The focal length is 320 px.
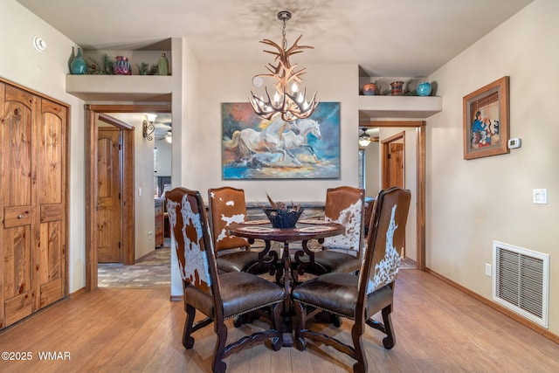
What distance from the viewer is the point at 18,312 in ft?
8.45

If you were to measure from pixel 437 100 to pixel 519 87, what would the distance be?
1.22 metres

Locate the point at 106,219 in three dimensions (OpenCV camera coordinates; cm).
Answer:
(-250, 48, 455)

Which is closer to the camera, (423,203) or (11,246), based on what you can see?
(11,246)

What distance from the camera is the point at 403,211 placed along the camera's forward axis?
200cm

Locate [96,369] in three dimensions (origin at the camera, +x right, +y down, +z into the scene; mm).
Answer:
(-1115, 1117, 1919)

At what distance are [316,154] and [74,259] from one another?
9.43ft

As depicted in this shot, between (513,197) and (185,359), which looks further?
(513,197)

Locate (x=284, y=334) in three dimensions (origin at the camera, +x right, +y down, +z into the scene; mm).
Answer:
(34, 1054, 2250)

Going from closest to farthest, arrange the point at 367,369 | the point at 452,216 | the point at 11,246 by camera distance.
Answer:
1. the point at 367,369
2. the point at 11,246
3. the point at 452,216

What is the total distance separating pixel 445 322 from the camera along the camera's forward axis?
2.59 meters

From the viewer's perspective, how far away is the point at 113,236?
4566 mm

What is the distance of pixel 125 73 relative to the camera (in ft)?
10.6

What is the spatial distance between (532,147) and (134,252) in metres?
4.78

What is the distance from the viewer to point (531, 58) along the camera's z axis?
2.54 m

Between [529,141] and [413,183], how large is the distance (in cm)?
204

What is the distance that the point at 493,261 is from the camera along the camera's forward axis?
115 inches

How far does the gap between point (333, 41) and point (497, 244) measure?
2.50 m

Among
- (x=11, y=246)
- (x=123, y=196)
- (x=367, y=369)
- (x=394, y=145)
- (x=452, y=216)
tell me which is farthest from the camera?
(x=394, y=145)

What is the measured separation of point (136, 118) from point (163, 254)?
2224mm

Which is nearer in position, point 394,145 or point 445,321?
point 445,321

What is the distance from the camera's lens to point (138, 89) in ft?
10.5

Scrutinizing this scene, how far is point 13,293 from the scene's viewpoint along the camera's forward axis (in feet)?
8.31
